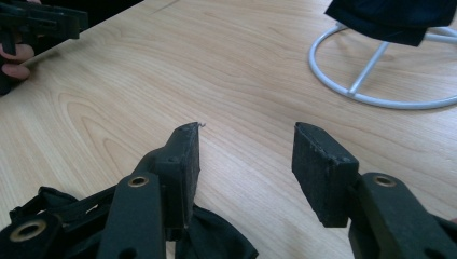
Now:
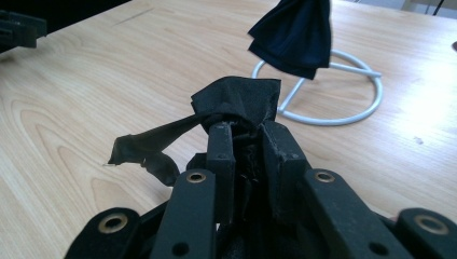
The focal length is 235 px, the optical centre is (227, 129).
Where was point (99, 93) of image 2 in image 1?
[141, 82]
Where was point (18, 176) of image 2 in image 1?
[67, 170]
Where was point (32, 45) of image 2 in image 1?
[75, 37]
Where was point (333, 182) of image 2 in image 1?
on the gripper
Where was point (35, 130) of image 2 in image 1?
[80, 122]
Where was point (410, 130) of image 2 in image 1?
out of view
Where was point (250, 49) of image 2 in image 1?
[327, 12]
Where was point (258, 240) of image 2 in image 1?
moved
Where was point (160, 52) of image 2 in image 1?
[201, 37]
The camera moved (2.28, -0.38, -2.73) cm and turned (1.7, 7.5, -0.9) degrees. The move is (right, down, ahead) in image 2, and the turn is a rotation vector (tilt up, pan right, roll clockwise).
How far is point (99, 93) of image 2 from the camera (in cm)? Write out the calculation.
Same point in image 1: (141, 82)
Lens distortion: small
With the camera's turn undone = (141, 82) rotated by (-1.7, -7.5, 0.9) degrees = (106, 85)
Shift in y = 85 - 93 = -8 px, too small to triangulate
Estimated depth ≈ 27.1 cm
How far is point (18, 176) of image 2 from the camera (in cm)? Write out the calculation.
Same point in image 1: (67, 170)
Lens distortion: small
With the camera's turn undone = (67, 170) rotated by (-1.7, -7.5, 0.9) degrees = (15, 179)
Shift in x = 15 - 18 = -3 px, too small to triangulate
Estimated depth ≈ 20.0 cm
